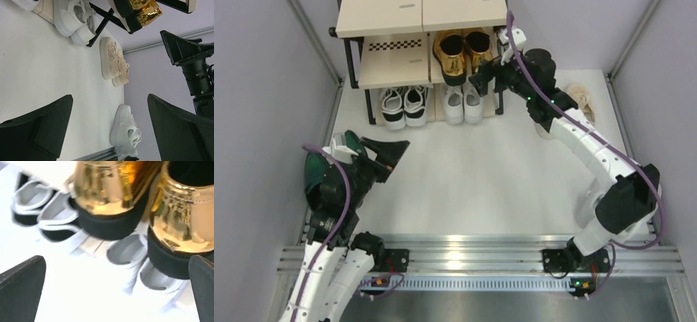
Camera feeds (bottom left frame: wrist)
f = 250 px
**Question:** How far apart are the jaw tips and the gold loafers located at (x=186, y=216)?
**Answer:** around 75 mm

